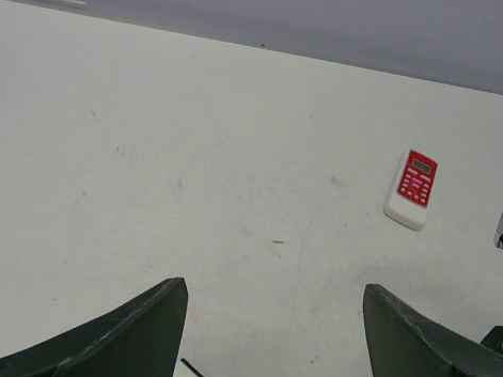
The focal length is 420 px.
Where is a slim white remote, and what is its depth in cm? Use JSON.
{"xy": [409, 194], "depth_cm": 52.4}
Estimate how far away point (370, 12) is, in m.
0.642
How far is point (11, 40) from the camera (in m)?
0.492
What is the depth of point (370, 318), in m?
0.139
